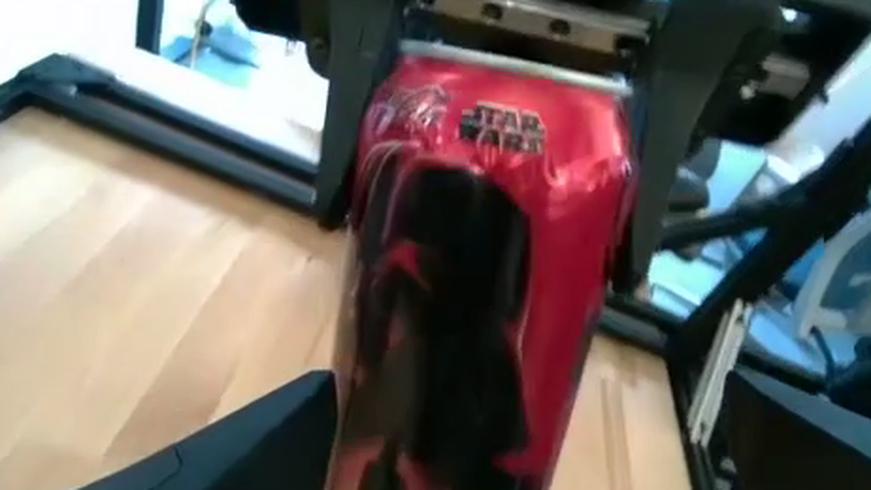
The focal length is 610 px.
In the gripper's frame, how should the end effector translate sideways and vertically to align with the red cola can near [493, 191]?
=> Left: 6 mm, up: 35 mm.
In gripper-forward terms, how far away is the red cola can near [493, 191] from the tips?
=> 9 mm.
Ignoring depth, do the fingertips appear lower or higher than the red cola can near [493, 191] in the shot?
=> Lower.
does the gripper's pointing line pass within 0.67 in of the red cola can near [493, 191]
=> No.
